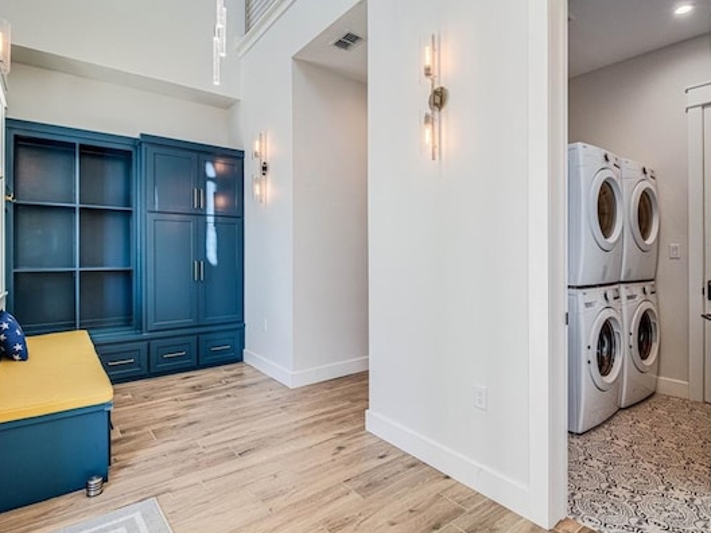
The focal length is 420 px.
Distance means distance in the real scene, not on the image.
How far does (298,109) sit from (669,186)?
10.3 ft

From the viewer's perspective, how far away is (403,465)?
228cm

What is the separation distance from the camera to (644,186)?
3.04 m

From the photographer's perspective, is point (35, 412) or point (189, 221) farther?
point (189, 221)

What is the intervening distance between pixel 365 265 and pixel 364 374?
3.44ft

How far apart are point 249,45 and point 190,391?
11.2 ft

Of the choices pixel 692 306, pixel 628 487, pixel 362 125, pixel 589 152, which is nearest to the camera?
pixel 628 487

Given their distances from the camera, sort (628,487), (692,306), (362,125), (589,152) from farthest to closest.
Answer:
1. (362,125)
2. (692,306)
3. (589,152)
4. (628,487)

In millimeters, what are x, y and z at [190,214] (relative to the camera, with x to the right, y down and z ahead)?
(-1611, -509, 4189)

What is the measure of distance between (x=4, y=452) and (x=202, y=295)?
235cm

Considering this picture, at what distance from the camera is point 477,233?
2.00 meters

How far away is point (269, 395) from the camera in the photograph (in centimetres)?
344

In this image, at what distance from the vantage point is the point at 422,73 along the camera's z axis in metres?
2.32

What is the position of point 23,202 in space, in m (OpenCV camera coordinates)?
(-2.84, -0.55, 3.73)

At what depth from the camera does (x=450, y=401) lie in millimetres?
2170

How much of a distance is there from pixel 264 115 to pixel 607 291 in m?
3.33

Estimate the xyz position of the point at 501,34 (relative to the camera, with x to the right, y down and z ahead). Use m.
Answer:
(0.66, -1.05, 1.87)

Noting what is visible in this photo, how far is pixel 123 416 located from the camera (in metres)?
3.04

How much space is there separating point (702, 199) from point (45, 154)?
555cm

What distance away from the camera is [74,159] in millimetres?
3989

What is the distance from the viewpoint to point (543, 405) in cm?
170

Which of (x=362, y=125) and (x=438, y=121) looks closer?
(x=438, y=121)

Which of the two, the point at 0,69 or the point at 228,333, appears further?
the point at 228,333
